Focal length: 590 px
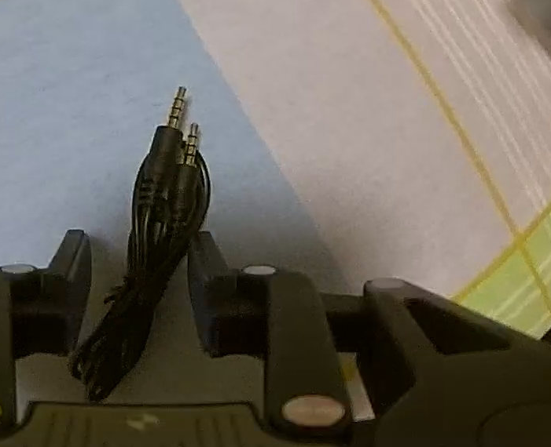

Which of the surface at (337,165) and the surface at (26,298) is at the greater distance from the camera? the surface at (337,165)
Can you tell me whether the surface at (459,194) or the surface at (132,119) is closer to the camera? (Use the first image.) the surface at (132,119)
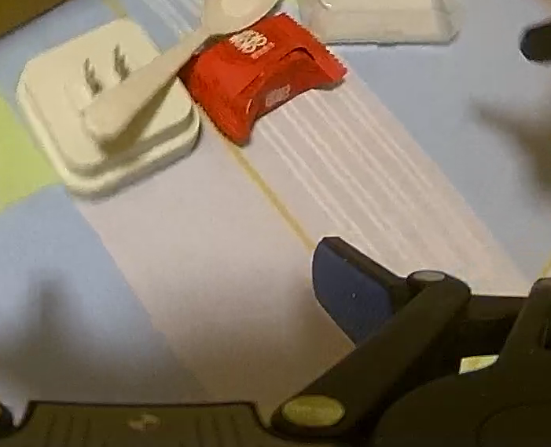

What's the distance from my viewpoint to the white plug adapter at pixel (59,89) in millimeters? about 216 mm
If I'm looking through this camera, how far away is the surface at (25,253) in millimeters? about 222 mm
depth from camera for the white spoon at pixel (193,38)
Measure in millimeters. about 240 mm
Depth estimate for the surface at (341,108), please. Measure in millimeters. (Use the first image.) about 207 mm
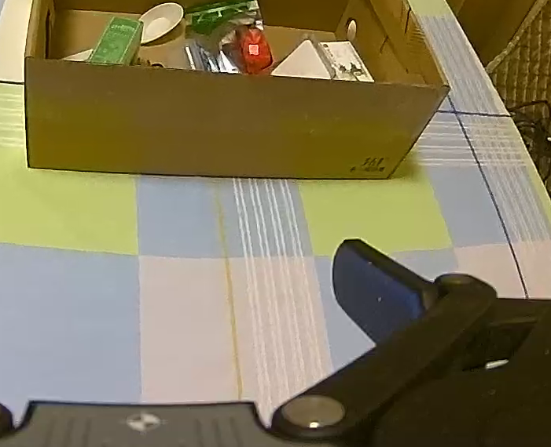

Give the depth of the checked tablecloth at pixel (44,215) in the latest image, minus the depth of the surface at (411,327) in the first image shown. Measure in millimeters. 350 mm
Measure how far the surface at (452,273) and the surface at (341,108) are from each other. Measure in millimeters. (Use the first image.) about 74 mm
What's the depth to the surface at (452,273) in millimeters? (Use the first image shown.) about 213 mm
